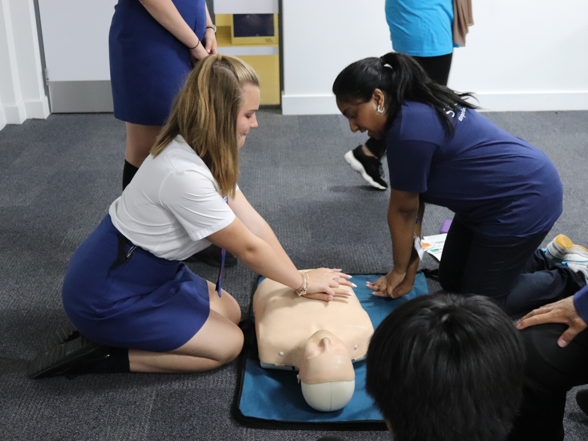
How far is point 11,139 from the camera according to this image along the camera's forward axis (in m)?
3.42

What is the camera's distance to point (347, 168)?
310 centimetres

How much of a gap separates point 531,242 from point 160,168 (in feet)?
3.57

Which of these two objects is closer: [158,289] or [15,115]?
[158,289]

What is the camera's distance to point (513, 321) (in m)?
1.63

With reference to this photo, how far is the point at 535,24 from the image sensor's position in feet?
12.2

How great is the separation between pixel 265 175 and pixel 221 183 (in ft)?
5.08

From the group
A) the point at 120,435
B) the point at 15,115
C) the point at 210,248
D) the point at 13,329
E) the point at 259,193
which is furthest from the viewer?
the point at 15,115

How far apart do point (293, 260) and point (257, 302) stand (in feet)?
1.42

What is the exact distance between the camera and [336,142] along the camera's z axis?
3443 millimetres

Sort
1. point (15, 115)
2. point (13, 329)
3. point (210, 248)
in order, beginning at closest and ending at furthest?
point (13, 329), point (210, 248), point (15, 115)

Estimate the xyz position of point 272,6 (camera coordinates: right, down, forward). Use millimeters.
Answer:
(-136, -1370, 3740)

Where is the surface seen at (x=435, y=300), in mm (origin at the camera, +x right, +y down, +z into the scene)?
(198, 112, 813)

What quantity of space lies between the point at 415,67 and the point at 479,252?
0.58m

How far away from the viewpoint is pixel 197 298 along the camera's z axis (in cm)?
170

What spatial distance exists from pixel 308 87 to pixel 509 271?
242 cm

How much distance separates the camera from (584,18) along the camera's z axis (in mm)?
3706

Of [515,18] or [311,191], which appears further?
[515,18]

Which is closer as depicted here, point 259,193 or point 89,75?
point 259,193

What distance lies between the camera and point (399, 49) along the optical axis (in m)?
2.72

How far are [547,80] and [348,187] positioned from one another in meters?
1.91

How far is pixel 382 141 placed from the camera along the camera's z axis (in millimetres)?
2433

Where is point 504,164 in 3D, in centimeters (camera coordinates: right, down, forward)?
(60, -16, 165)
